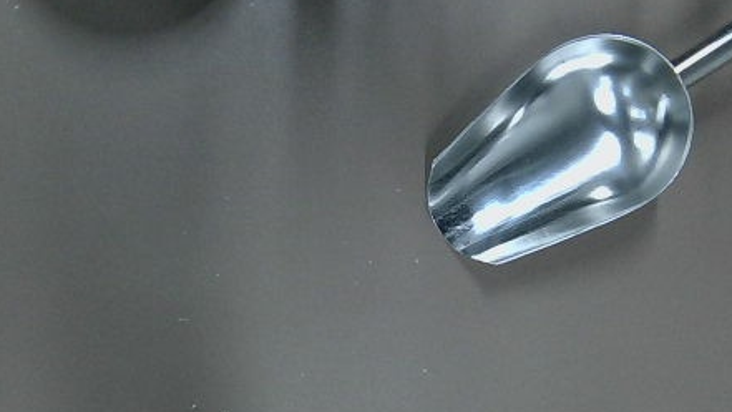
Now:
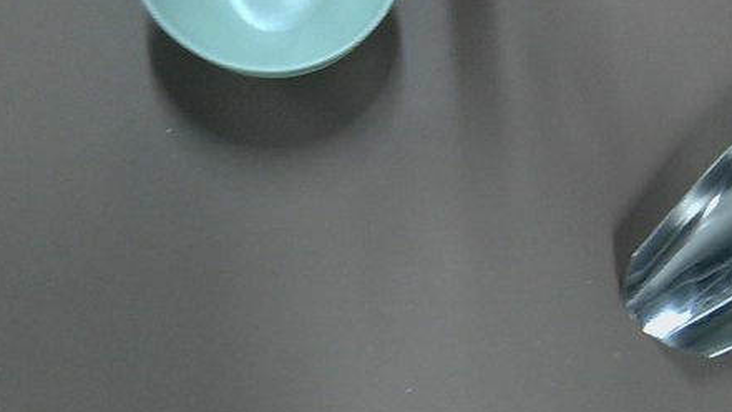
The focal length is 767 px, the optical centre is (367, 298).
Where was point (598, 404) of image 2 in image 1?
[396, 304]
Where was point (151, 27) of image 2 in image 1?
out of view
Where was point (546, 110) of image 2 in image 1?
[376, 24]
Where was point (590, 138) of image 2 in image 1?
[414, 55]
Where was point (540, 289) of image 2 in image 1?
[352, 191]
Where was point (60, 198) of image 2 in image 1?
out of view
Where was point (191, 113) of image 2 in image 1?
out of view
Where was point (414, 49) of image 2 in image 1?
out of view
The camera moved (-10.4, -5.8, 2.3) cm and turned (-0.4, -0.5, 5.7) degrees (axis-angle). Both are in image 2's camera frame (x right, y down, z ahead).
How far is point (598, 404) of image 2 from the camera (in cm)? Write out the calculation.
Same point in image 1: (396, 304)
Lens distortion: small
Corrected for the turn = (396, 304) rotated by (0.4, 0.5, -5.7) degrees = (403, 295)
Shift in x = 403 - 598 = -195 px
Pixels from centre = 403 - 367 = 36 px
Depth = (focal length × move right - pixels from centre × move ahead) / shift = (767 × (-10.4) - 36 × 2.3) / (-195) = (-7976.8 - 82.8) / (-195) = -8059.6 / (-195) = 41.3 cm
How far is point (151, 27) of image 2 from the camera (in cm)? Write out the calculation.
Same point in image 1: out of view, so can't triangulate
Depth ≈ 41.2 cm
